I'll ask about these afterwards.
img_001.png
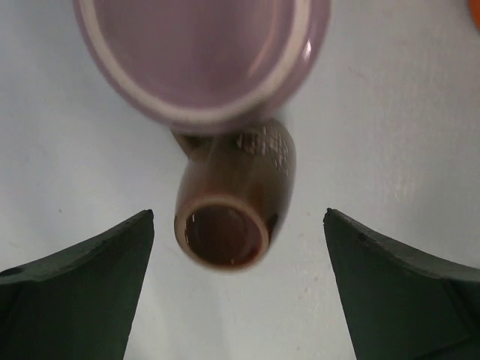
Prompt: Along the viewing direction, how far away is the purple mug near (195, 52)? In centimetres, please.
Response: 9.4 cm

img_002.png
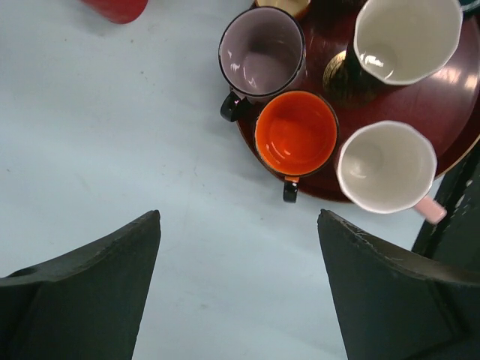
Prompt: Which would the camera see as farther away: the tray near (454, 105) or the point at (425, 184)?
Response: the tray near (454, 105)

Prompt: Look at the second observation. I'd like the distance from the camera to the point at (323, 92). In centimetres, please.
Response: 36.9 cm

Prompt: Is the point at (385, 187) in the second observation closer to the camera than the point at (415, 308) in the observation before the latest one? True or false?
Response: false

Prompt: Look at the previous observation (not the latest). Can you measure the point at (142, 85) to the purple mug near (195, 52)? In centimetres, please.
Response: 2.2 cm

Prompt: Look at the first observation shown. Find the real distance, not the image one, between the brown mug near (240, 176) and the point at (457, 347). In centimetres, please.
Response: 8.8 cm

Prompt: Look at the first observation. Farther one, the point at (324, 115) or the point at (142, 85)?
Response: the point at (324, 115)

